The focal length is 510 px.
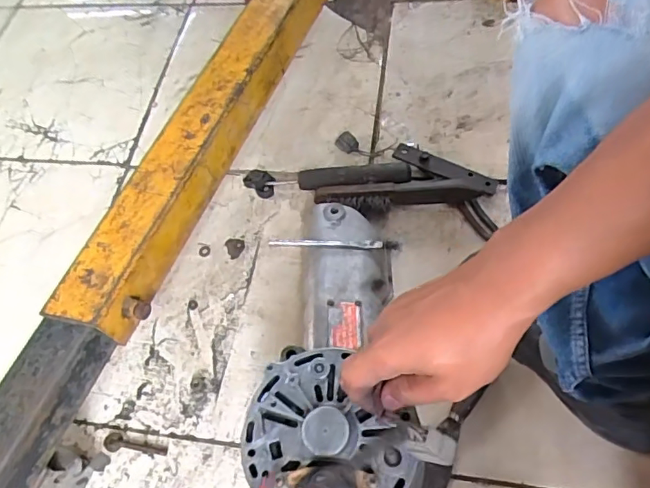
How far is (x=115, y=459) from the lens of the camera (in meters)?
0.610

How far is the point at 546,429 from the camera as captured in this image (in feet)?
1.920

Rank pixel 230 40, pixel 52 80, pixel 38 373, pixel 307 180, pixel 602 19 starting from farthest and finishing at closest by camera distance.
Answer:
pixel 52 80 > pixel 307 180 > pixel 230 40 > pixel 38 373 > pixel 602 19

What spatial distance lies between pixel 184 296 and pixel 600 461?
0.540m

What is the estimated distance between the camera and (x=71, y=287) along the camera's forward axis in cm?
54.4

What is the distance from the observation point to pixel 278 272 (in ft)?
2.348

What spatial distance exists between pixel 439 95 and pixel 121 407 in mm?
643

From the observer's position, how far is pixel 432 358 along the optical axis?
298mm

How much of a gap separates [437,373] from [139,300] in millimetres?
386

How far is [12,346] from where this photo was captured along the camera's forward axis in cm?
68.9

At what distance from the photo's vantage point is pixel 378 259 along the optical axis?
63.5 centimetres

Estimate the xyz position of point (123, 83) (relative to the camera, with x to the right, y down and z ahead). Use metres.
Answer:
(-0.353, -0.281, 0.897)

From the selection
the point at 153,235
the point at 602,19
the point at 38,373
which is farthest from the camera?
the point at 153,235

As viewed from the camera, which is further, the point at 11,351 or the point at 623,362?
the point at 11,351

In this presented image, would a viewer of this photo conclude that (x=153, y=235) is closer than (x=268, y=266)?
Yes

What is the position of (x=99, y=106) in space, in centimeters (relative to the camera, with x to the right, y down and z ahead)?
(-38.6, -23.5, 87.7)

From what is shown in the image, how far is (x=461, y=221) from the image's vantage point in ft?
2.340

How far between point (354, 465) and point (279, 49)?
0.552 meters

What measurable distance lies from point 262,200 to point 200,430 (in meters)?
0.331

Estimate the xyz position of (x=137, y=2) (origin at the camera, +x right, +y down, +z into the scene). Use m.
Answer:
(-0.364, -0.467, 0.994)

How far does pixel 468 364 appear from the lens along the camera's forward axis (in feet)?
0.957

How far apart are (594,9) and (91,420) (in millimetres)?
663

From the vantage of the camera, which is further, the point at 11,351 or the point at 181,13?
the point at 181,13
